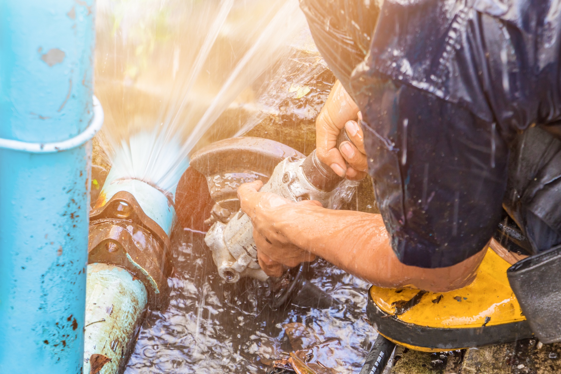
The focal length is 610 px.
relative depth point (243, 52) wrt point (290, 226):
0.399 m
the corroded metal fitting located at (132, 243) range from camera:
0.833 m
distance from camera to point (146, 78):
1.128 m
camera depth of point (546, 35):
0.471 m
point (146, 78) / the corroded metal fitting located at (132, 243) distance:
0.408 m
